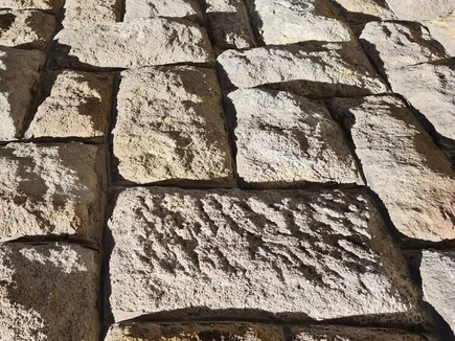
Can you estimate how long the rectangular paving stone located at (255, 256) is in inches?
15.6 inches
Range to the cracked stone located at (0, 194) in inches?
47.6 inches
Give an estimate of the distance between the cracked stone located at (0, 194) and the rectangular paving stone located at (255, 256). Give it in inches.
14.9 inches
